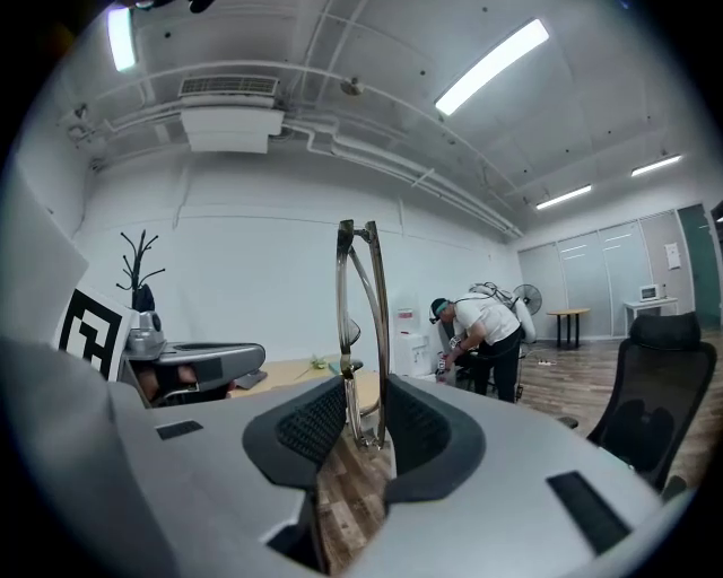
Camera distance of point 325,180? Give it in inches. 86.6 in
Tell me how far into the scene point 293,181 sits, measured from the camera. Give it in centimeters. 200.1 cm
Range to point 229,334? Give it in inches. 57.5 in
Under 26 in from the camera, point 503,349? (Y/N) N
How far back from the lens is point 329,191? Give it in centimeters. 218.6 cm
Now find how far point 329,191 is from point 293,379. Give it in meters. 2.291 m
